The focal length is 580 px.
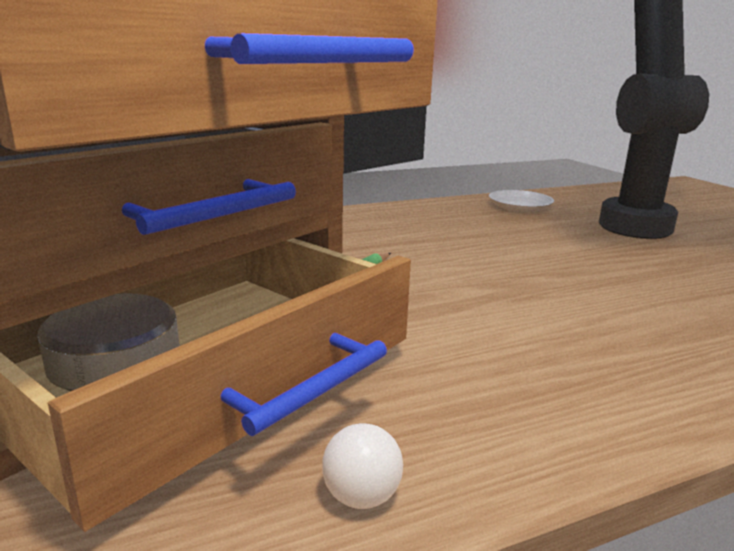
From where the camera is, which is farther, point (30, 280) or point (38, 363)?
point (38, 363)

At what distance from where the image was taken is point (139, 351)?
1.193 feet

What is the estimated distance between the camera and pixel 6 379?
0.935 ft

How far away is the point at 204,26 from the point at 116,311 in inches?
8.93

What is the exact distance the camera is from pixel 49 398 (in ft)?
0.886

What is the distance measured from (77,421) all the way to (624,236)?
705mm

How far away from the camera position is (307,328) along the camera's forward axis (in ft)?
1.154

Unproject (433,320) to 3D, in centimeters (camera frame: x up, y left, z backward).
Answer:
(-4.1, -5.9, -52.0)

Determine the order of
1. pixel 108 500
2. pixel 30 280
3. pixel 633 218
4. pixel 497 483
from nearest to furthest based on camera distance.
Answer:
pixel 108 500
pixel 30 280
pixel 497 483
pixel 633 218

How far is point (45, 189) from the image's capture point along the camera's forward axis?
0.948 feet

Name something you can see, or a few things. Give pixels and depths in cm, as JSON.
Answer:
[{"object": "bowl", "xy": [520, 199], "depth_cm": 90.8}, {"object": "ball", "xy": [362, 466], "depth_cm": 28.9}, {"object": "can", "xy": [105, 338], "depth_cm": 36.0}]

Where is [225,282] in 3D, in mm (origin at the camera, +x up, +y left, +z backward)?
(-6, 127, -521)

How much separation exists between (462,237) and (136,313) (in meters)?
0.456

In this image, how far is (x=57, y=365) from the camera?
0.357 metres

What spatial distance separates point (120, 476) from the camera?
0.273 m

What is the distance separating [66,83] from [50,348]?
0.683 ft

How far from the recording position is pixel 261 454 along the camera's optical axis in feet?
1.142
